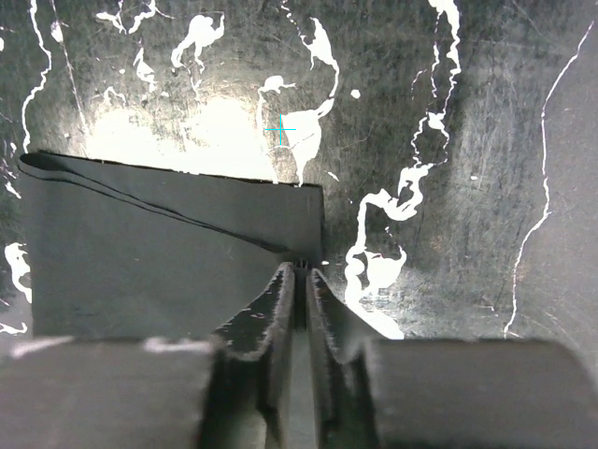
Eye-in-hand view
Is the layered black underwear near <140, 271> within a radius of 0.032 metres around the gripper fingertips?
no

